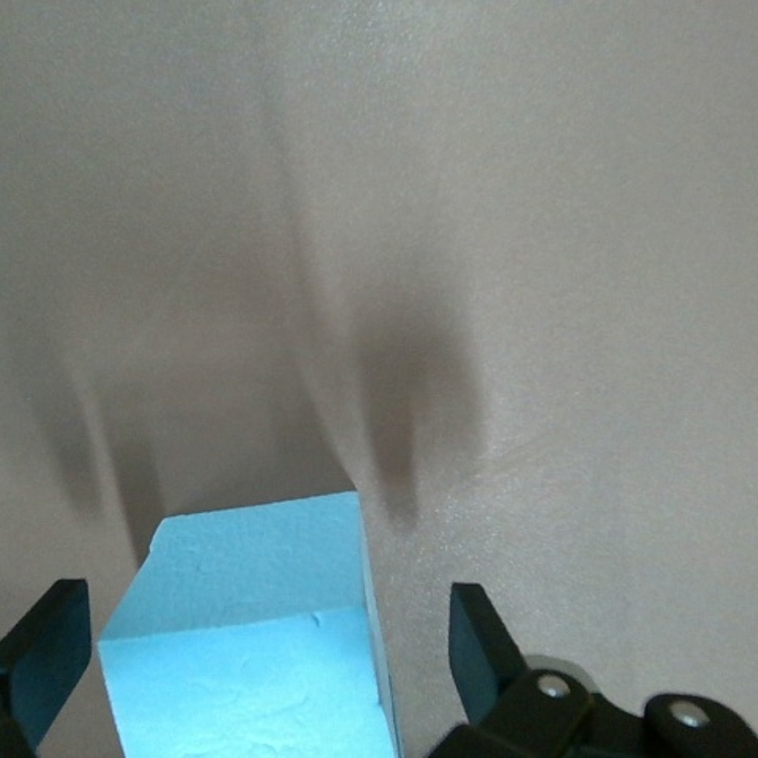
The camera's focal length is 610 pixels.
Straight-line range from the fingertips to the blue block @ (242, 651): 0.039 m.
